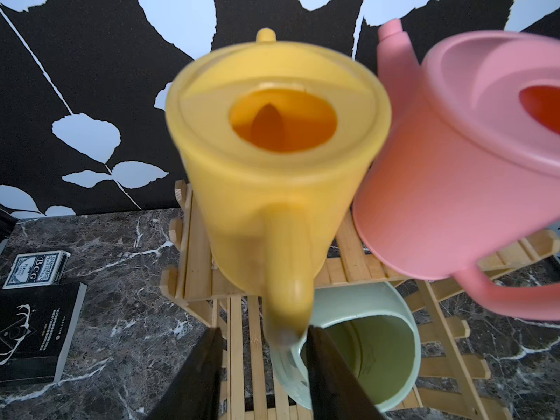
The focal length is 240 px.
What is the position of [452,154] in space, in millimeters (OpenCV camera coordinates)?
(76, -23, 110)

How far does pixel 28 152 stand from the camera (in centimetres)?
37.1

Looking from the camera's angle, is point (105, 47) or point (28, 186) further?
point (28, 186)

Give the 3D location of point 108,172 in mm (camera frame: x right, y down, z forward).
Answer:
(-333, -68, 433)

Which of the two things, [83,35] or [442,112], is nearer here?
[442,112]

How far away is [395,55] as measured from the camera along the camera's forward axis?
164 mm

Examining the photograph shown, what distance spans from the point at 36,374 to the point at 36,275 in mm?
168

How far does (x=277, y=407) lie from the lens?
35.2cm

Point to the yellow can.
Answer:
[280,163]

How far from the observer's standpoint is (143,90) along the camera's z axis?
321 millimetres

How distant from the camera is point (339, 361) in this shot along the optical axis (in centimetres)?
7.6

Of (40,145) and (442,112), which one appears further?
(40,145)

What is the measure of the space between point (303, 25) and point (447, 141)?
0.864 feet

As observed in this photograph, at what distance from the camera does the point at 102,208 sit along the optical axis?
0.515 m

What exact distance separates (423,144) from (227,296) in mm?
155

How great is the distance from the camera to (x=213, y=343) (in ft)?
0.263

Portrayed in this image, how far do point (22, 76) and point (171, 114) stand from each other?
1.279 ft

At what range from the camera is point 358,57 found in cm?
33.2
